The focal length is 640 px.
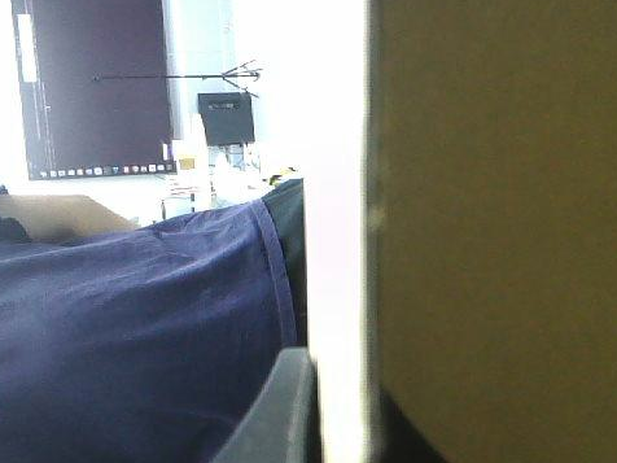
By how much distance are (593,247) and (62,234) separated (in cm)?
91.8

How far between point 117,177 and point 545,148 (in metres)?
4.653

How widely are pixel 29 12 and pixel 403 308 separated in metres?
4.806

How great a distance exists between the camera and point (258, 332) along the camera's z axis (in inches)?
32.19

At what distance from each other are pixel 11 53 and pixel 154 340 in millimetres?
4235

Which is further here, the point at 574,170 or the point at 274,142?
the point at 274,142

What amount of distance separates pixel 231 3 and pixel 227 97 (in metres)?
0.651

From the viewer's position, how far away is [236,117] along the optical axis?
4.461 meters

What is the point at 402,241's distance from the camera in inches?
3.14

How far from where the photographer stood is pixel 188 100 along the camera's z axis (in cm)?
449.7

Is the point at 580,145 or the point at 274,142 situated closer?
the point at 580,145

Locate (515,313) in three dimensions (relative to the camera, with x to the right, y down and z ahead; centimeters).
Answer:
(2.6, 1.0, 8.2)

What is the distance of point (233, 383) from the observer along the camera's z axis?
0.799 meters

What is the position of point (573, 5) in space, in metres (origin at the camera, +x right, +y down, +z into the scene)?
(0.030, -0.026, 0.074)

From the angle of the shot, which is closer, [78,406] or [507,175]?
[507,175]

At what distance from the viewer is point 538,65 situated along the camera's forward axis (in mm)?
75

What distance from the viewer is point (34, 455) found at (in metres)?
0.704

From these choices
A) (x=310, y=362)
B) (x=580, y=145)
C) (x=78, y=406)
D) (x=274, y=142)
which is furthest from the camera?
(x=274, y=142)

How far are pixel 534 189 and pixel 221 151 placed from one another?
14.626 ft

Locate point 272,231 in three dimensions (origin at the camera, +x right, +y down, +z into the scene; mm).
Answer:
(-49, 0, 882)

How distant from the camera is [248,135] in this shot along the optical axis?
4470 mm

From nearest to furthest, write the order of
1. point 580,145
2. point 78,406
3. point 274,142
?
1. point 580,145
2. point 78,406
3. point 274,142

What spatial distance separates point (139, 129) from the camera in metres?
4.452
